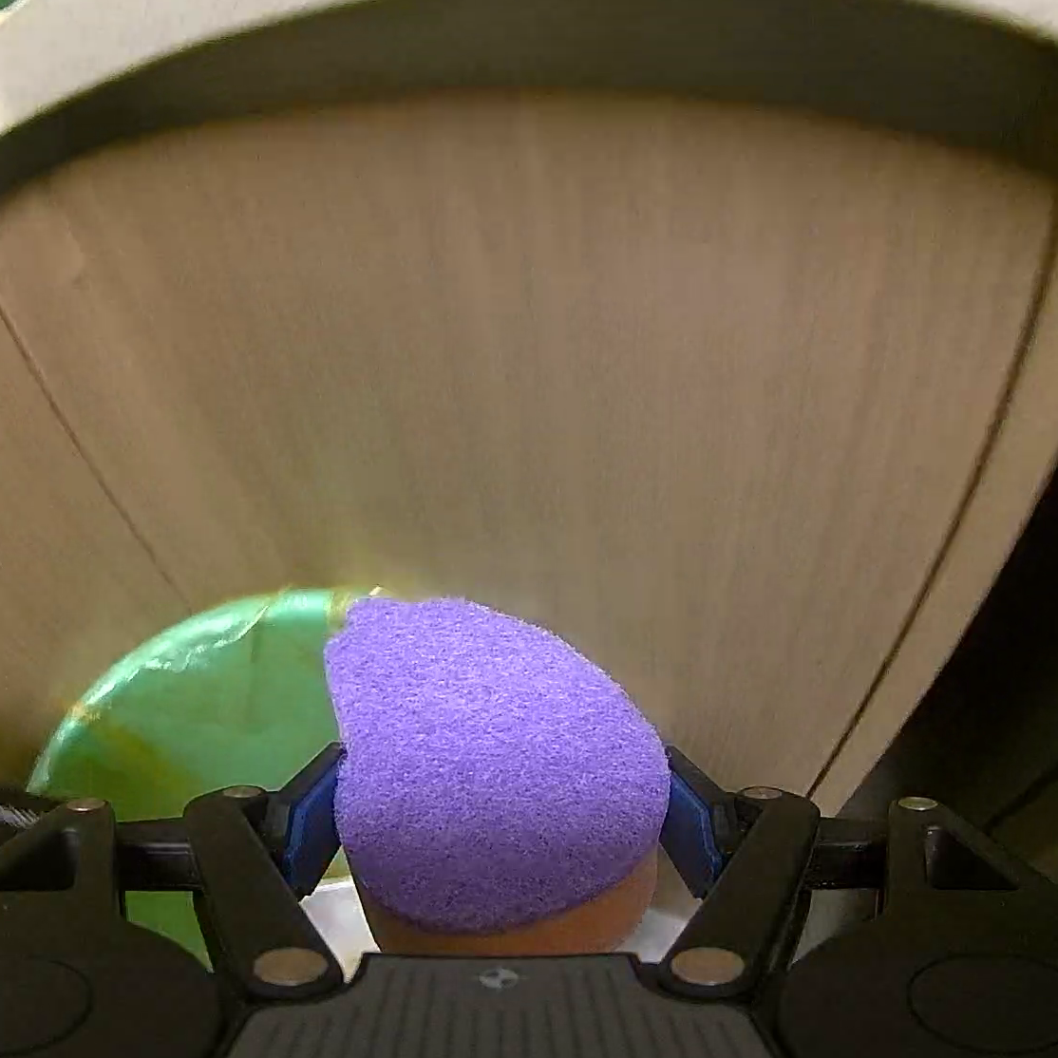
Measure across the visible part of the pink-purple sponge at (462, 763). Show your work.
Real span ≈ 5.6 cm
Edge pixels: (339, 772), (663, 749)
Apparent span = √((663 − 339)² + (772 − 749)²) = 325 px
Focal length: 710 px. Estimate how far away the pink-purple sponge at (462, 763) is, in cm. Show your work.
Distance = focal length × real span / apparent span = 710 × 5.6 / 325 = 12.2 cm
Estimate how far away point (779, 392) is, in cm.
18.5
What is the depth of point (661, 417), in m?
0.22
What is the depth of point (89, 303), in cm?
30.2
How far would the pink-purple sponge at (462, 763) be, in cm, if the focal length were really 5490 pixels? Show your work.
Distance = focal length × real span / apparent span = 5490 × 5.6 / 325 = 94.6 cm
